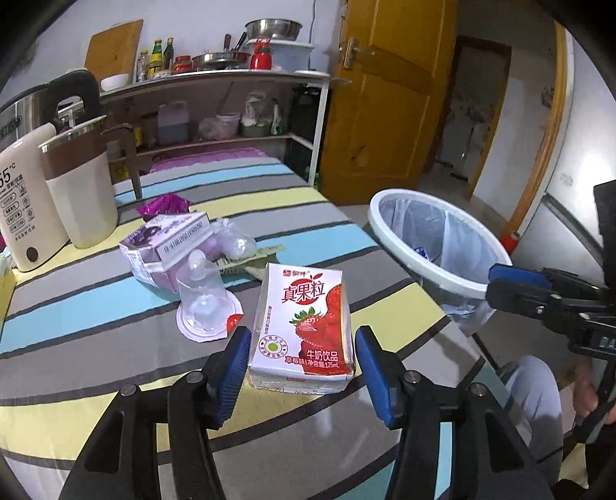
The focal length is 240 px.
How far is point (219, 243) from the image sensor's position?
16.4 centimetres

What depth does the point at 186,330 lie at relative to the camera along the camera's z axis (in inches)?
5.63

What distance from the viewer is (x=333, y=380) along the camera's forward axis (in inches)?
4.06

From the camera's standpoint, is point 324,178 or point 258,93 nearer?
point 258,93

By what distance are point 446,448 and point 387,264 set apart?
17.4cm

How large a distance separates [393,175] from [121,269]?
1529mm

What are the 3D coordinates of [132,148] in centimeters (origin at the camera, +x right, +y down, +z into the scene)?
(-18.3, -12.8, 17.6)

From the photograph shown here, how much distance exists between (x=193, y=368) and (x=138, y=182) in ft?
0.715

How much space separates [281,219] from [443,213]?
31.0 centimetres

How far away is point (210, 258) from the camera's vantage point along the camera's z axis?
159 mm

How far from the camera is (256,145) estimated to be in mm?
1170

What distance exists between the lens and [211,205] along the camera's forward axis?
0.263 m

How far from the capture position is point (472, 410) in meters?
0.053

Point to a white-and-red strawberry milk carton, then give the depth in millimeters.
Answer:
(304, 327), 120 millimeters

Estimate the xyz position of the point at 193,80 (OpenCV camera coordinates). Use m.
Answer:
(-0.405, -0.681, 0.577)

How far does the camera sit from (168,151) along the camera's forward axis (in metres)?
0.910

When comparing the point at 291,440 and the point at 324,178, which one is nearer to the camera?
the point at 291,440

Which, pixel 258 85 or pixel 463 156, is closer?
pixel 258 85
